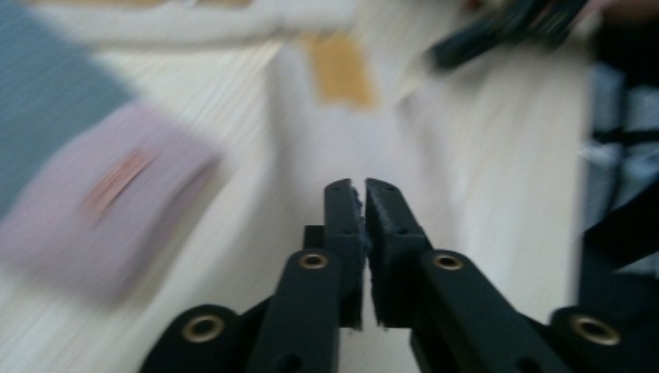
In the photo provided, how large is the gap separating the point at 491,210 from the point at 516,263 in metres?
0.031

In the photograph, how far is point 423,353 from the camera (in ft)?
0.231

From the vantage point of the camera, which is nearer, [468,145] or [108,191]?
[108,191]

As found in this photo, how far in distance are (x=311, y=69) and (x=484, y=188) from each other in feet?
0.407

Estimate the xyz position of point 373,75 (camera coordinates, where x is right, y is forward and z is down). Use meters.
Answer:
(0.028, 0.216, -0.071)

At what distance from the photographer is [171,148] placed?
0.154 meters

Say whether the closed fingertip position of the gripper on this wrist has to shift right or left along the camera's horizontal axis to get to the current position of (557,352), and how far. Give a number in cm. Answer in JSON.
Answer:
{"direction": "right", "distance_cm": 2.8}

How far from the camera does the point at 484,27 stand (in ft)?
0.703

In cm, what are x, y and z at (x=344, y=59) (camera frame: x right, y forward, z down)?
(0.9, 21.4, -8.0)

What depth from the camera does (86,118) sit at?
0.148 meters

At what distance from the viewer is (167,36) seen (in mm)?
194

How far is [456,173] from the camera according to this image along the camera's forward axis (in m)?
0.196

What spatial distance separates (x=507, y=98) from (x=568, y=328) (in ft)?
0.703

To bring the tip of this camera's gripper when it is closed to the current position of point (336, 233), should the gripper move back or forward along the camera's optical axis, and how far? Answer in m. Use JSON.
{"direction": "back", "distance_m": 0.033}

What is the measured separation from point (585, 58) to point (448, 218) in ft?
0.712

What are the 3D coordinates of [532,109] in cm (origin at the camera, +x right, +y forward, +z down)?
(14.2, 23.6, -5.4)

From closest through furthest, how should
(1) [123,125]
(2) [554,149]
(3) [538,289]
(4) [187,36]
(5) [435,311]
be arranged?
(5) [435,311]
(1) [123,125]
(3) [538,289]
(4) [187,36]
(2) [554,149]

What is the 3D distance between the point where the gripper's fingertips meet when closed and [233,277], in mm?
67

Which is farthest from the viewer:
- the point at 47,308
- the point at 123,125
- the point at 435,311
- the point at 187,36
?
the point at 187,36

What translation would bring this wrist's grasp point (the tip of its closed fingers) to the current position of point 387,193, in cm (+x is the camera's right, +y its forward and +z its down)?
(0.8, -1.2, -0.5)

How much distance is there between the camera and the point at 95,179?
0.131m

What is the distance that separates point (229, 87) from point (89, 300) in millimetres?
121

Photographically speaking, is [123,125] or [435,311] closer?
[435,311]

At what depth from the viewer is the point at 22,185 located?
128 mm

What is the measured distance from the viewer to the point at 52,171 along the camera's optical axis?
5.11 inches

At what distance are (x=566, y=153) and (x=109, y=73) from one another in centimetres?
27.7
